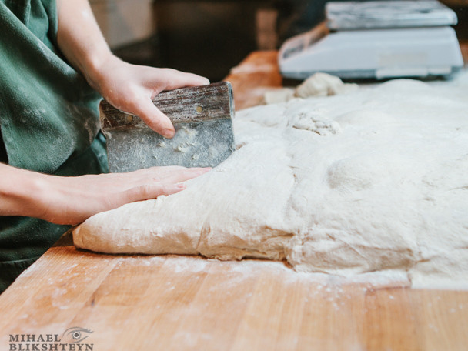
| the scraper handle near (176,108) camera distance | 0.754 meters. |
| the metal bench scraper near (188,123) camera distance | 0.756 meters. |
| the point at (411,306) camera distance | 0.599 meters. |
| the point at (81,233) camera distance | 0.688 meters. |
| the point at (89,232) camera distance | 0.683 meters. |
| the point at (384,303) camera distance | 0.603 meters. |
